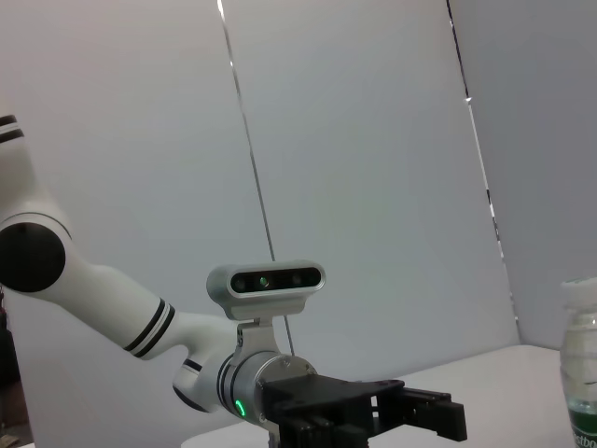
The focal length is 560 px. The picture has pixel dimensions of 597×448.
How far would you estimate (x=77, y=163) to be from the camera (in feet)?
2.852

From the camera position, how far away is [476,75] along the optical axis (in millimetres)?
961

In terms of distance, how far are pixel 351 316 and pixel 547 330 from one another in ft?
1.046

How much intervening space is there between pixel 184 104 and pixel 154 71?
0.220ft

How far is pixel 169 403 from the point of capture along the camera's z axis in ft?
2.905

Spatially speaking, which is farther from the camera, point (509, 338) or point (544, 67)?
point (509, 338)

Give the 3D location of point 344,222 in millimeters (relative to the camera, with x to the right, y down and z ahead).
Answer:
(68, -5, 951)

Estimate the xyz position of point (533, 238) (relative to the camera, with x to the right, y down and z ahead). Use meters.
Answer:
(0.367, 0.020, 0.914)

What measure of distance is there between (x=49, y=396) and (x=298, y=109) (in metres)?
0.587

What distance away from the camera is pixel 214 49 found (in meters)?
0.916

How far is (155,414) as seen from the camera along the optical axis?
0.880 metres

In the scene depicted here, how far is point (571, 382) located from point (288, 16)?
2.379ft

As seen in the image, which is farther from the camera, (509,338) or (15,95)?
(509,338)

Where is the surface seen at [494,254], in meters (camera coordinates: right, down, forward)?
(0.336, 0.051, 1.004)

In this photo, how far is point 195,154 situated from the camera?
0.905 metres

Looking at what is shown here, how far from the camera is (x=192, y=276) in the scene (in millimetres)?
898

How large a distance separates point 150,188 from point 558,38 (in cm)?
62.6

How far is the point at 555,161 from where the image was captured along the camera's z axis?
2.706ft

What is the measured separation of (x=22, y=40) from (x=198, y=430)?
654mm

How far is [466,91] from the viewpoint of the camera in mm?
999

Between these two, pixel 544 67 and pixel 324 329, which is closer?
pixel 544 67
